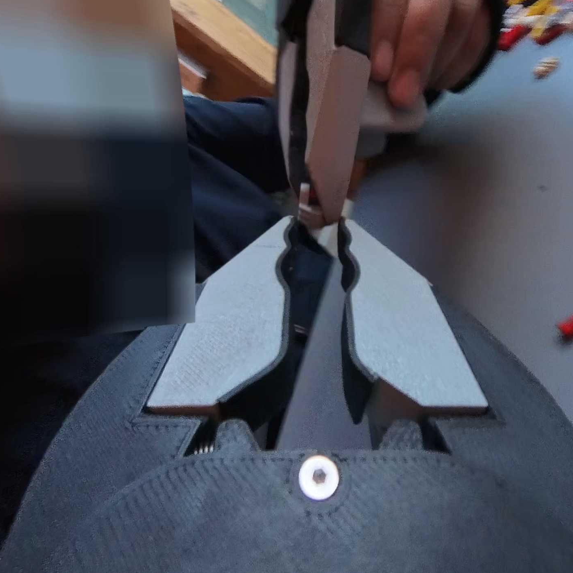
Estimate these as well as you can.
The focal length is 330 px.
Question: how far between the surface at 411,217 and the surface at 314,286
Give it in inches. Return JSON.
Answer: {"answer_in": 5.3}

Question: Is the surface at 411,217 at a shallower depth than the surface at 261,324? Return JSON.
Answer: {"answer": false}

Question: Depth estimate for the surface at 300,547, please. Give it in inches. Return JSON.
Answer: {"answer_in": 1.8}

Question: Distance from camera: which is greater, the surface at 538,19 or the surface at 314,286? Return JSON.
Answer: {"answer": "surface at 314,286"}

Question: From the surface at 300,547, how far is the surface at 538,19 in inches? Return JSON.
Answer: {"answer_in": 12.5}

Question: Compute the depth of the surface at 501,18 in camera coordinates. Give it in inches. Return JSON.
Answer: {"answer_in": 5.4}

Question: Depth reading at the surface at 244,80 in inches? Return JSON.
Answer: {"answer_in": 34.2}

